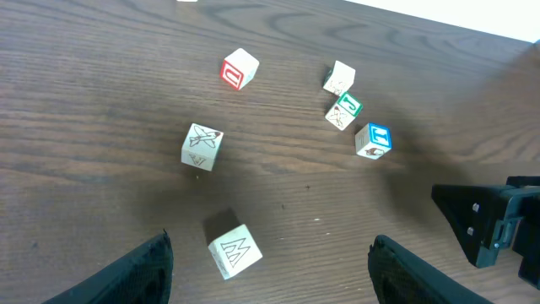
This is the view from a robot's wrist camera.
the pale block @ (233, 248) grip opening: 3 centimeters
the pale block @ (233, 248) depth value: 21 centimeters
